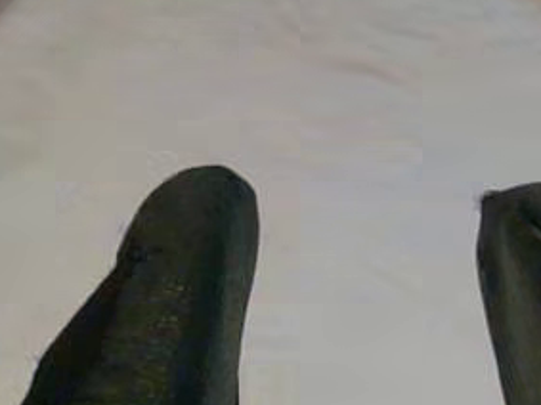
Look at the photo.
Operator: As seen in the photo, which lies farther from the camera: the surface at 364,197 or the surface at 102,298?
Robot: The surface at 364,197.
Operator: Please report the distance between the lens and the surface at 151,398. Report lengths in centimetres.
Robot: 6.3 centimeters.
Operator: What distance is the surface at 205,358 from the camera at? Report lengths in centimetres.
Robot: 6.8 centimeters.
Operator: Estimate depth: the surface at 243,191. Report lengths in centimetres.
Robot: 9.9 centimeters.
